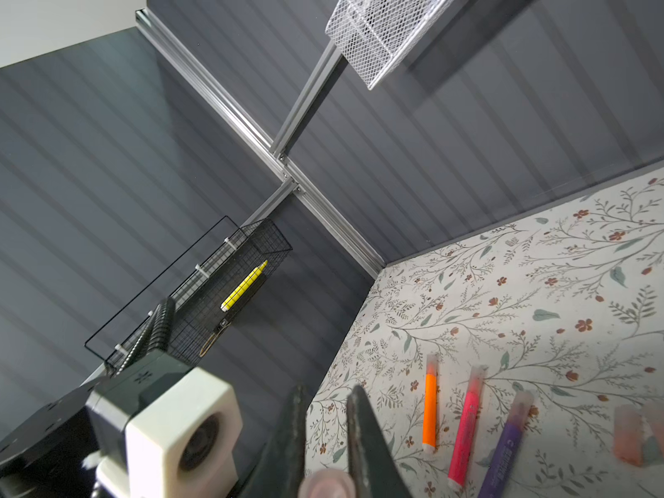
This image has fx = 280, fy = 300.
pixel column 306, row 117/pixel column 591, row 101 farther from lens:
Pixel column 306, row 117.
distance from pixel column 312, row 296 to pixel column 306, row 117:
17.4 inches.
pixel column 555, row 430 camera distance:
10.9 inches.
